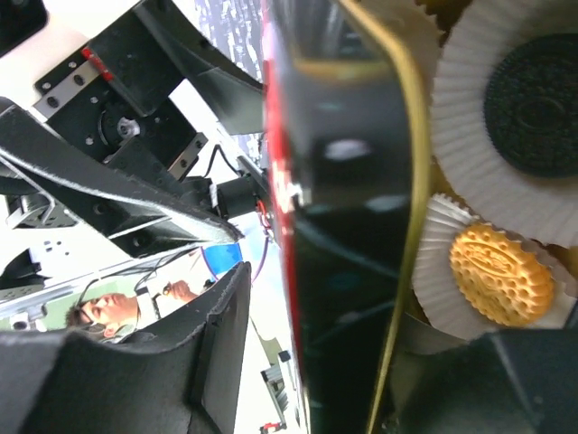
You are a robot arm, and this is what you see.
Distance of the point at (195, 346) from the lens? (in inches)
about 2.5 inches
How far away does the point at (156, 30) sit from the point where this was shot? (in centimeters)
about 21.6 centimeters
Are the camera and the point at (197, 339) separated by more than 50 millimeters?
yes
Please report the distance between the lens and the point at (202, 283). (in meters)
about 1.568 meters
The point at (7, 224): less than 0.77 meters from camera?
yes
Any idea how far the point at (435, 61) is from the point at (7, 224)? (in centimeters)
about 36.9 centimeters
